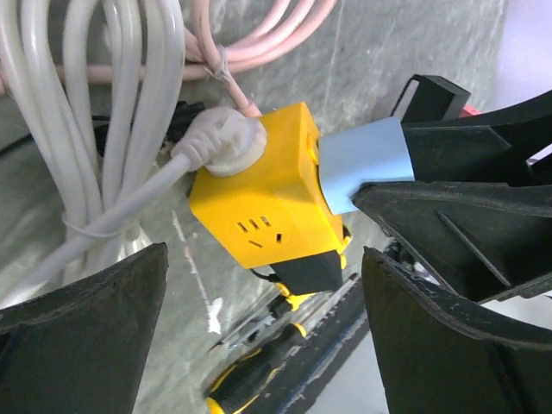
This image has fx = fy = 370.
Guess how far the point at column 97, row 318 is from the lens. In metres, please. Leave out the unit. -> 0.093
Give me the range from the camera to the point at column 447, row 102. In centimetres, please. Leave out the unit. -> 28.6
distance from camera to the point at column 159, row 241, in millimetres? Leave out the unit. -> 214
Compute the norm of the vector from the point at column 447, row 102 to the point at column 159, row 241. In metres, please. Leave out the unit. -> 0.235
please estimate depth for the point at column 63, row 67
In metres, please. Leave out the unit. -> 0.143
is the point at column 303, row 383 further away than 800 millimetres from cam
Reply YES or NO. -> NO
